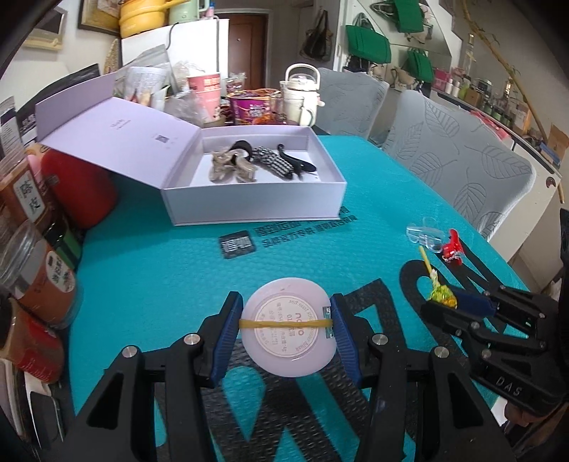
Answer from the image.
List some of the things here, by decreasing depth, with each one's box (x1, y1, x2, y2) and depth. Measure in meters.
gray covered chair: [316, 68, 389, 139]; 0.684 m
black hair clip: [277, 144, 317, 177]; 0.340 m
lavender cardboard box: [36, 74, 346, 225]; 0.259 m
clear plastic hair clip: [406, 217, 445, 253]; 0.250 m

